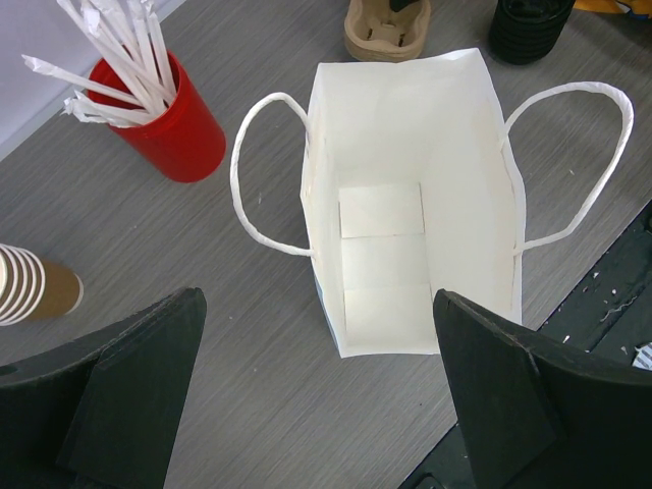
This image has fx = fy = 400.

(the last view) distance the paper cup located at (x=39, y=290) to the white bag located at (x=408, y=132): 0.434 m
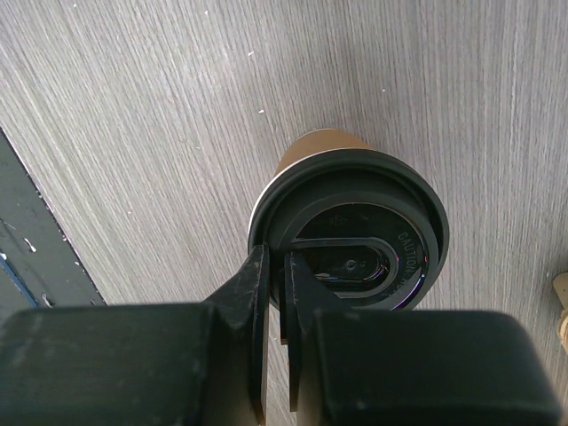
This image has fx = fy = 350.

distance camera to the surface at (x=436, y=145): 0.234 m
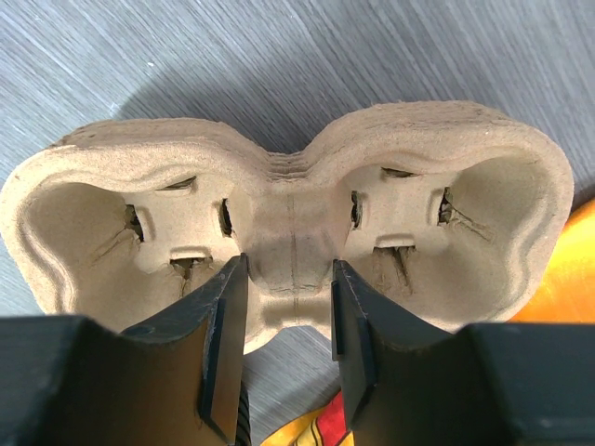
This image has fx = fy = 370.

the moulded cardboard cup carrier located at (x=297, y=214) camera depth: 0.136 m
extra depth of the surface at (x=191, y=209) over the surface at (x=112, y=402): 0.128 m
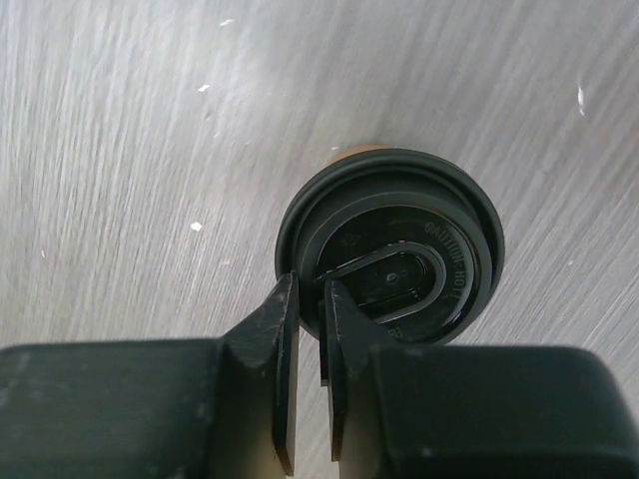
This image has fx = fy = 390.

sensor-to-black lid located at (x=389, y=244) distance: 0.136 m
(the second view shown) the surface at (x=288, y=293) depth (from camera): 0.097 m
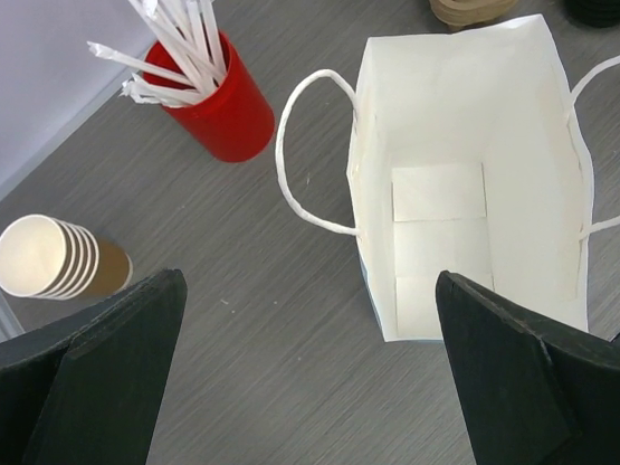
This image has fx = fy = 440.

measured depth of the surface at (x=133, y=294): 0.116 m
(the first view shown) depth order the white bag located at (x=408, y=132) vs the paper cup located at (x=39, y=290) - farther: The paper cup
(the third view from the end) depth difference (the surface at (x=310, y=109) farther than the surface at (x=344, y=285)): 0.073 m
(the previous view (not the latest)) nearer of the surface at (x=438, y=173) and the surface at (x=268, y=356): The surface at (x=268, y=356)
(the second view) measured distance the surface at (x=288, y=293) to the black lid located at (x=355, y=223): 0.052 m
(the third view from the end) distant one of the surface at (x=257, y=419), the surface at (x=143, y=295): The surface at (x=257, y=419)
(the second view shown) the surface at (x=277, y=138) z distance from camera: 0.233 m
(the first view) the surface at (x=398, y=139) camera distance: 0.391 m
